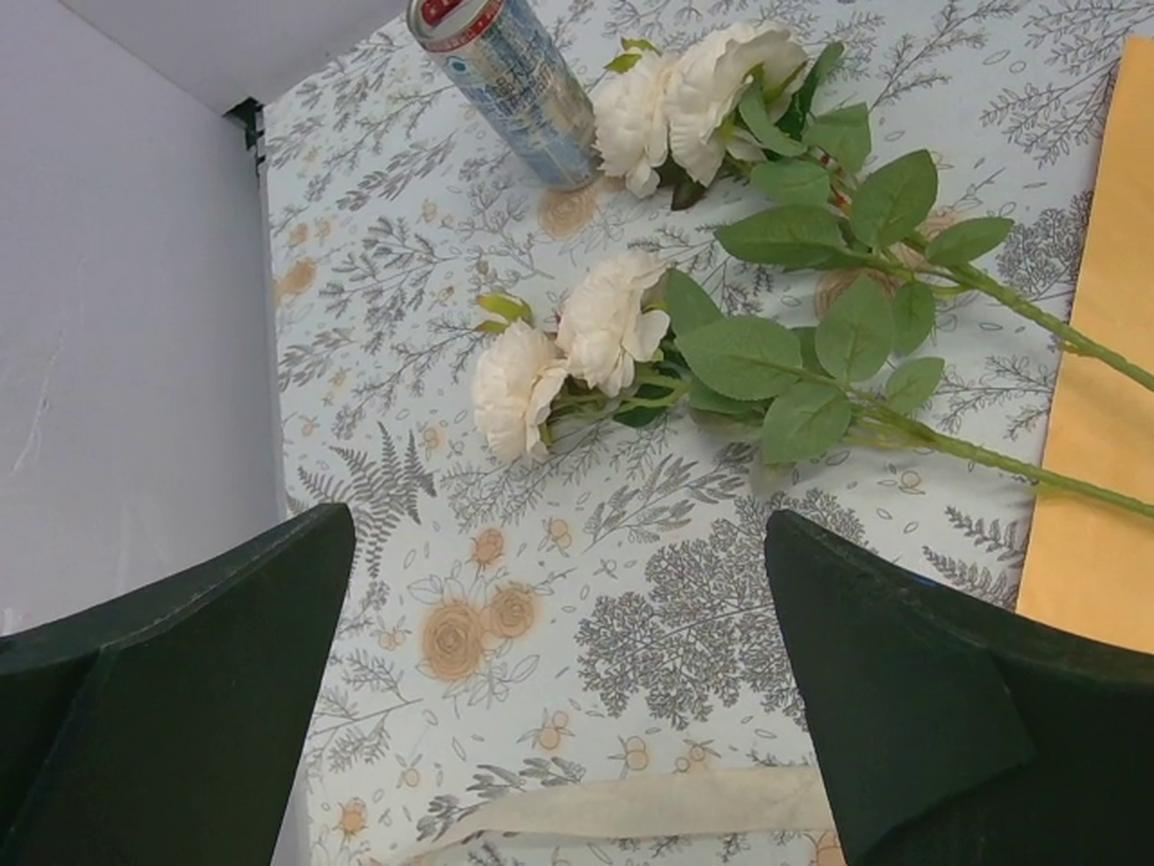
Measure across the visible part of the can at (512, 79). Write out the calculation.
Physical size: about 5.0 cm
Edges: (478, 109), (555, 43)
Size in the image = sqrt((555 - 478)^2 + (109 - 43)^2) = 101 px
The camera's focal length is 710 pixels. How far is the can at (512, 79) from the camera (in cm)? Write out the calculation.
Depth = focal length * physical size / size in the image = 710 * 5.0 / 101 = 35.1 cm
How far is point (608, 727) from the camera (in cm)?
34.7
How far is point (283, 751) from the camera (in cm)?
11.5
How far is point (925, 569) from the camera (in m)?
0.30
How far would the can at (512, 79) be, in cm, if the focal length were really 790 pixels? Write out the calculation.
Depth = focal length * physical size / size in the image = 790 * 5.0 / 101 = 39.1 cm
